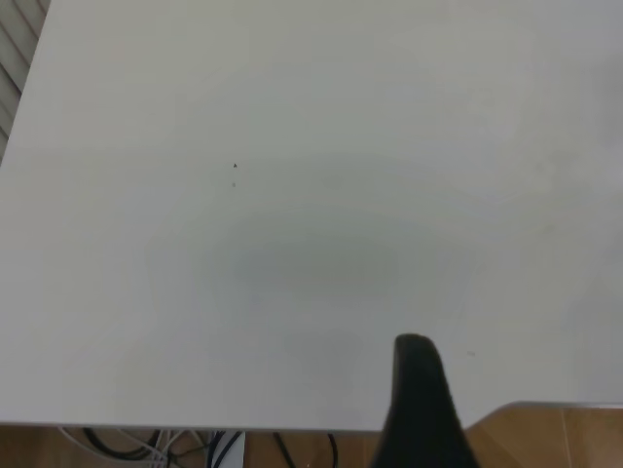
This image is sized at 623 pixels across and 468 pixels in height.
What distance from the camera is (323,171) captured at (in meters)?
0.551

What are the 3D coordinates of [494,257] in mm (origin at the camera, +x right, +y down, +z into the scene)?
(150, 14, 508)

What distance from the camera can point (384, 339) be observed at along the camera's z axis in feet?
1.565

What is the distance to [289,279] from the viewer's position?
0.505m

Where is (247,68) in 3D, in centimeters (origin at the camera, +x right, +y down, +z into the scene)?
(-7.1, -17.5, 60.6)

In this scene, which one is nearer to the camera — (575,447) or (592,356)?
(592,356)

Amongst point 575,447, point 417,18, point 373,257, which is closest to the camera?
point 373,257

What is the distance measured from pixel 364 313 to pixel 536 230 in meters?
0.168

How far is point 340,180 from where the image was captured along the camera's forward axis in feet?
1.790

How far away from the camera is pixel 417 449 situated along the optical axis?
8.5 cm

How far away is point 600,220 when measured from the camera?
52.1cm

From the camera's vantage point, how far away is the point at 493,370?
1.531 ft

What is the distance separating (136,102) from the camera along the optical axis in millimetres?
590

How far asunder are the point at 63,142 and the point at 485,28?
435 millimetres

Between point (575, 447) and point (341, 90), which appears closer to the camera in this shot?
point (341, 90)

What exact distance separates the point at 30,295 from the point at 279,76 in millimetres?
308

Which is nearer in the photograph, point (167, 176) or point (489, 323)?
point (489, 323)

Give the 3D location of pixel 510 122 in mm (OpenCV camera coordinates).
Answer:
(182, -113, 569)

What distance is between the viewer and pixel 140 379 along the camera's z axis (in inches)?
18.58

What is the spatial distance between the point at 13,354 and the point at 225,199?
0.214 metres

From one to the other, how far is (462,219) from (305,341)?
176 mm

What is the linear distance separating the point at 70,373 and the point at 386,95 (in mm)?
378

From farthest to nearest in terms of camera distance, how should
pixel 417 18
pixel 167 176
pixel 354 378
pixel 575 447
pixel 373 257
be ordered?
pixel 575 447, pixel 417 18, pixel 167 176, pixel 373 257, pixel 354 378
